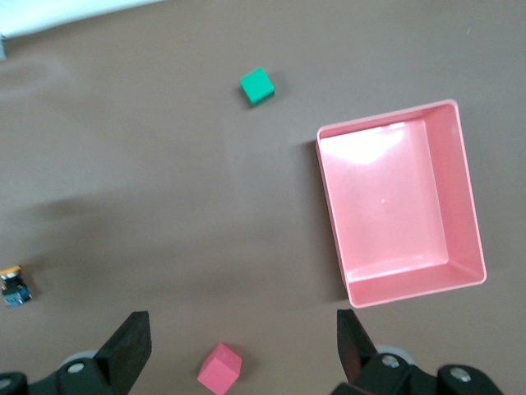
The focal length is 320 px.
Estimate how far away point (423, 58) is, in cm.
62.2
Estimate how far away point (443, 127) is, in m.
0.578
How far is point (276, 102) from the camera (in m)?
0.637
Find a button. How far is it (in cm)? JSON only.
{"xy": [16, 288], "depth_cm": 64.9}
